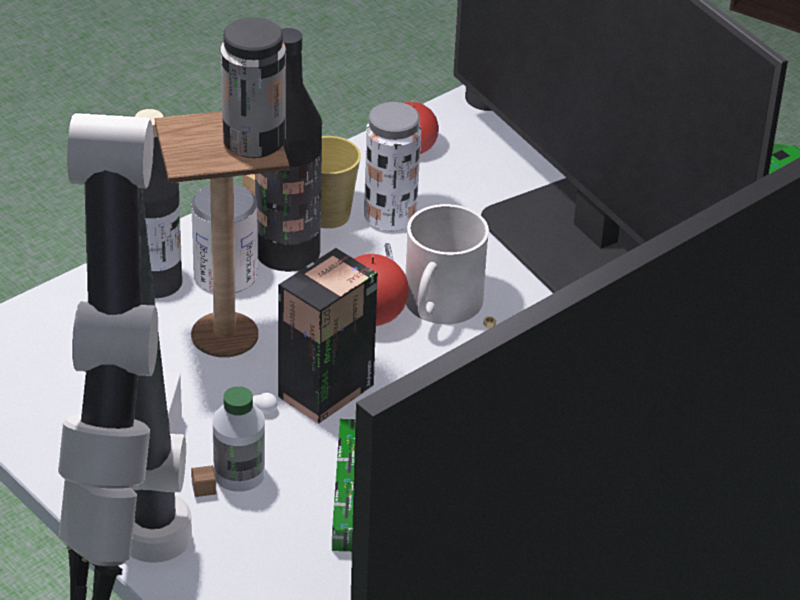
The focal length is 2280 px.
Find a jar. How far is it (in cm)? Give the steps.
Position in the image: (392, 166)
Endpoints: (390, 230), (394, 102)
Span in pixels = √((394 − 390)² + (230 − 102)²) = 128 px
Physical span ≈ 15.6 cm
Depth = focal length × physical span / span in pixels = 2280 × 15.6 / 128 = 277.9 cm
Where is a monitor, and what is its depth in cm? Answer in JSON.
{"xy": [618, 118], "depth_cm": 254.0}
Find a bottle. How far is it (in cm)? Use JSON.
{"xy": [297, 187], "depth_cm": 257.0}
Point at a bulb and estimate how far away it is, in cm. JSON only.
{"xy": [265, 402], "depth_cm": 244.3}
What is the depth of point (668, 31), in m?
2.401
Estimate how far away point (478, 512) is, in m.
1.904
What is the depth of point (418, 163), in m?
2.667
